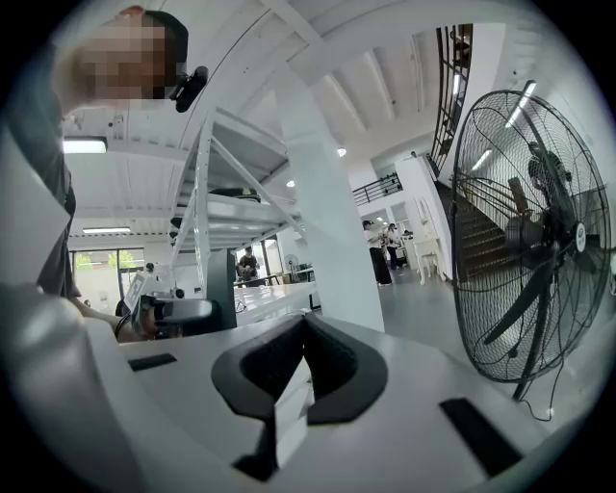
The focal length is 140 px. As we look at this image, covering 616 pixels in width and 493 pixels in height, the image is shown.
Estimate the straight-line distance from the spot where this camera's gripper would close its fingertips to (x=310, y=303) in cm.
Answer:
266.3

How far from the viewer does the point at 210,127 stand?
1.341 feet

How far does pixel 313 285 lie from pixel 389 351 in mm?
708

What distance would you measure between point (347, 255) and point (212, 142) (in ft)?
2.296

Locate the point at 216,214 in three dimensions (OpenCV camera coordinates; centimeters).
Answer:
(-41.5, -13.5, 58.1)

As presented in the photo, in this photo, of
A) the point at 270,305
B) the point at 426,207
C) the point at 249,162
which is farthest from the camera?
the point at 426,207

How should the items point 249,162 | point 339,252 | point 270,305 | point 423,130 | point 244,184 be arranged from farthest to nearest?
point 423,130, point 244,184, point 249,162, point 339,252, point 270,305

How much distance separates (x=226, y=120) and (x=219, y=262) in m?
0.757

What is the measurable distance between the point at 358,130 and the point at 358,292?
6.013 m

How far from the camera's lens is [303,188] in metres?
0.681

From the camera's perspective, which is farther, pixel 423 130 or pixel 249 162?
pixel 423 130

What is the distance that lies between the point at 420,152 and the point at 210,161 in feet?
20.593

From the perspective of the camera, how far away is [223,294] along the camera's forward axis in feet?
0.582

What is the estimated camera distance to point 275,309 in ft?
1.728

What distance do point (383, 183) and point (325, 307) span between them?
5.920 meters

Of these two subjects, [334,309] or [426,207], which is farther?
[426,207]

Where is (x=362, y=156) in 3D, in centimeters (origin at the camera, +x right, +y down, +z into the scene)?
(211.7, -346.1, 501.2)

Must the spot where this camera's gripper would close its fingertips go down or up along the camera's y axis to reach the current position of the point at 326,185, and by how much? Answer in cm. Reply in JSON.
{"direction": "up", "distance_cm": 31.8}

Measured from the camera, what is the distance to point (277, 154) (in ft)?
2.772

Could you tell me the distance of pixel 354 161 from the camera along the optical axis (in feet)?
17.200

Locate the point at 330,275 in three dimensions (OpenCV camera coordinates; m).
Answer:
(0.096, 0.137, 0.617)

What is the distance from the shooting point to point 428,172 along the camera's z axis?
1707 mm

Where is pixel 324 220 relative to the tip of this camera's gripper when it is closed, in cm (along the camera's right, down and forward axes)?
(7.8, -15.6, 52.3)

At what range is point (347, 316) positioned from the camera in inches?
22.71

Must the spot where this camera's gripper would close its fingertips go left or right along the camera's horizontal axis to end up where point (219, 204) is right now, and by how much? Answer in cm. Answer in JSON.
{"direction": "left", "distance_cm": 32.6}

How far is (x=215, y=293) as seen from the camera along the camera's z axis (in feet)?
0.596

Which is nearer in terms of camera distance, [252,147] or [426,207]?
[252,147]
